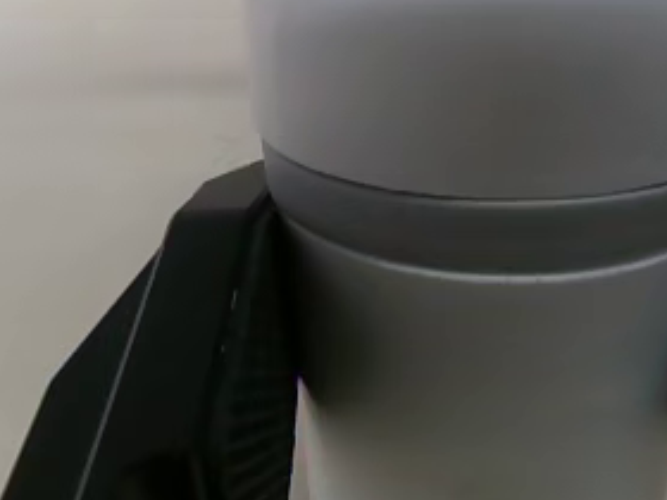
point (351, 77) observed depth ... 6.7 centimeters
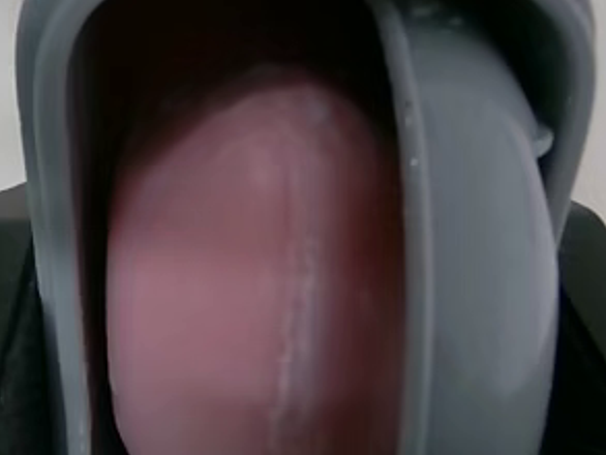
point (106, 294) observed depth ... 6.2 centimeters
